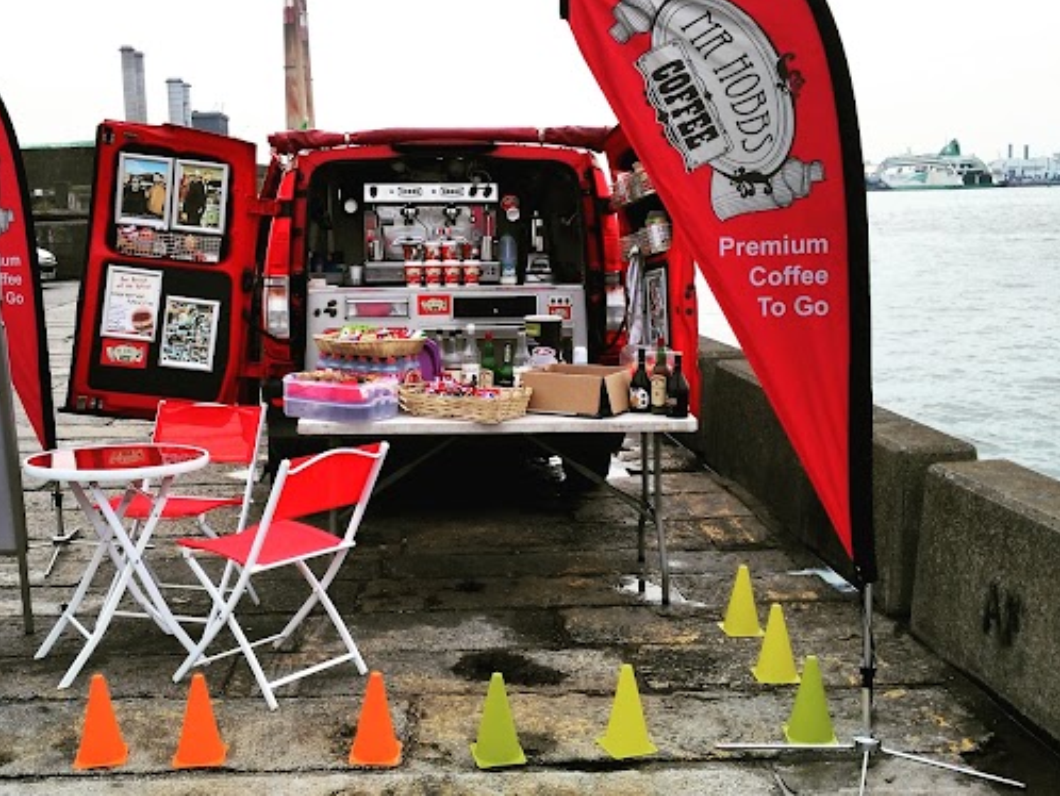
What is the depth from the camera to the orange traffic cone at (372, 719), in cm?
362.5
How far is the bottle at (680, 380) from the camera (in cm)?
496.1
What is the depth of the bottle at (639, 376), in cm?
502.3
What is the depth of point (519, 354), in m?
6.48
